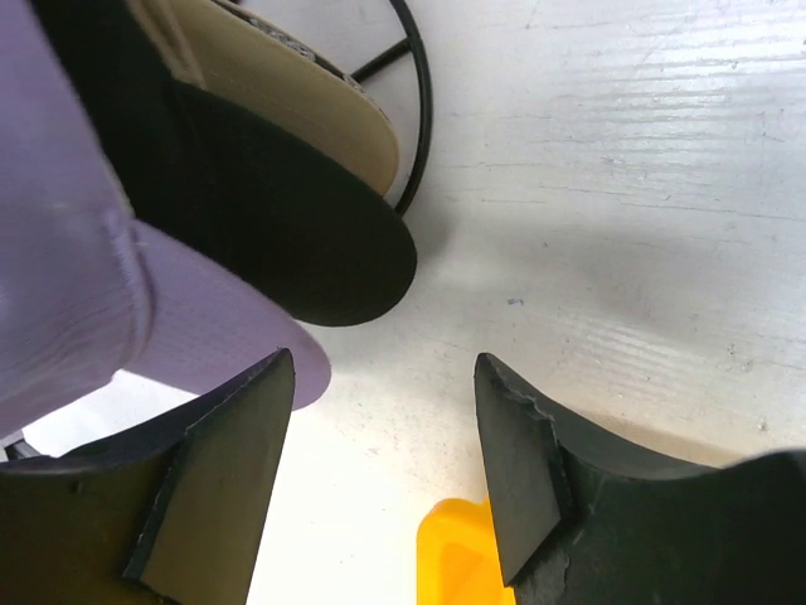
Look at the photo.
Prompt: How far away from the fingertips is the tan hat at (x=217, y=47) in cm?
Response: about 9.2 cm

